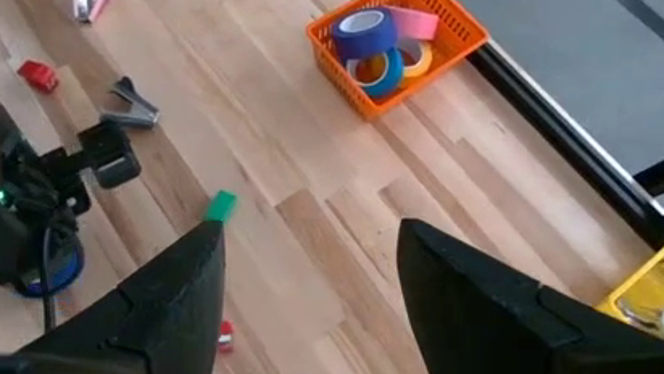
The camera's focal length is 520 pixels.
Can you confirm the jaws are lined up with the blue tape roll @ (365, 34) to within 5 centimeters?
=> No.
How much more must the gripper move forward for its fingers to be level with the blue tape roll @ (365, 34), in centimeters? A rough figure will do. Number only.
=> 40
